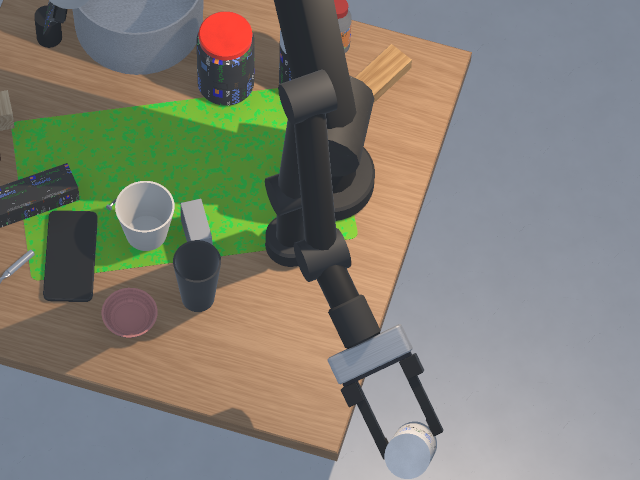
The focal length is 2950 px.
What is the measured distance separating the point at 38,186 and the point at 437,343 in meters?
0.891

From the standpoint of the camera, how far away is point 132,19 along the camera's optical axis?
4.464 meters

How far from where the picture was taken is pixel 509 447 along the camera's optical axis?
15.743 ft

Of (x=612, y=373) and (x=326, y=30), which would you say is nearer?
(x=326, y=30)

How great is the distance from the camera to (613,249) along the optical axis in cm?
498.2

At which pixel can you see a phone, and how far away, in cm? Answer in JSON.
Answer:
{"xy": [70, 256], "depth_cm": 425.8}

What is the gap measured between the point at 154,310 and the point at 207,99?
0.367 meters

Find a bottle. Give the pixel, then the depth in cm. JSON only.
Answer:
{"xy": [410, 450], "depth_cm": 385.1}

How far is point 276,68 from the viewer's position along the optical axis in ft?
14.542

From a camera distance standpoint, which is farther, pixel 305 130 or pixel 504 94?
pixel 504 94

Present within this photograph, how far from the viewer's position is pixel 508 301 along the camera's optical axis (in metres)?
4.929

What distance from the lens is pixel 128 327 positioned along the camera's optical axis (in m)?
4.210

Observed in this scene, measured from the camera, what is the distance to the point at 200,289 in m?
4.153

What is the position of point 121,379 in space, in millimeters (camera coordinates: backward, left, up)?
(-4174, 281, -197)

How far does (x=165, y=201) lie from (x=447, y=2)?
112.4 cm

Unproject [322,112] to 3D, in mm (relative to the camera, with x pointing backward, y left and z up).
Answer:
(-3848, -3, 166)

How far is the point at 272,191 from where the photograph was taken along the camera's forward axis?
412.2cm

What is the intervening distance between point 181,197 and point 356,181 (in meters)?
0.258
